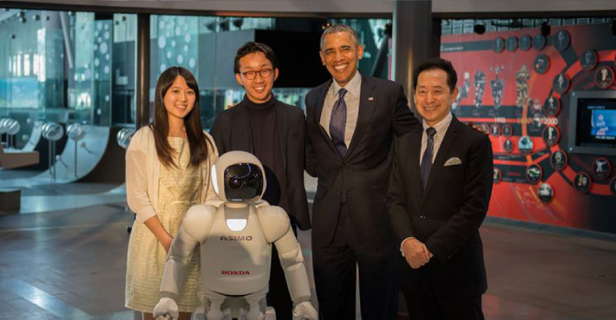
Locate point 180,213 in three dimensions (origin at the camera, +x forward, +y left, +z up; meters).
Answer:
(3.59, 0.60, -0.25)

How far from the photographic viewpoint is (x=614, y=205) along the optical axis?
9008 mm

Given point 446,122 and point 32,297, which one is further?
point 32,297

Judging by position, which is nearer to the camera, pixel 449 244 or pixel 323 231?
pixel 449 244

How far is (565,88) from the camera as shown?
9406 mm

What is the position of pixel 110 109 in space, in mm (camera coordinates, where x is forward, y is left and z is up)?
(13992, 3634, 926)

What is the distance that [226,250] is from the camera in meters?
3.04

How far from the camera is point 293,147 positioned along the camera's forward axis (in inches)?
142

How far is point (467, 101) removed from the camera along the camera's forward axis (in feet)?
34.6

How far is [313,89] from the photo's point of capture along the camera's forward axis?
387cm

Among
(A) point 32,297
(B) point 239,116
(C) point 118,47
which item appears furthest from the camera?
(C) point 118,47

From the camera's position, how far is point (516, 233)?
916 centimetres

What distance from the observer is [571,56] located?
9352mm

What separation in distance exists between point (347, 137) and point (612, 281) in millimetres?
4055

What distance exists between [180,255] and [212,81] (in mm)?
9901

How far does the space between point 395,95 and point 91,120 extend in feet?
37.5

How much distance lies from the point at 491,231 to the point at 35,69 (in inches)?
357

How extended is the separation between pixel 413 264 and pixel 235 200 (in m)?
0.76

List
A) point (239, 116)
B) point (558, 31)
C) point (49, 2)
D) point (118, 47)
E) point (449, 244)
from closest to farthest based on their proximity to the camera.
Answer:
point (449, 244) → point (239, 116) → point (49, 2) → point (558, 31) → point (118, 47)

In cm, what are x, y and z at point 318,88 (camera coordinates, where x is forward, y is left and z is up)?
(386, -6, 36)

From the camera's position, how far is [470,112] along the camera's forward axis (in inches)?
414

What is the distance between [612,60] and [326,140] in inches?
250
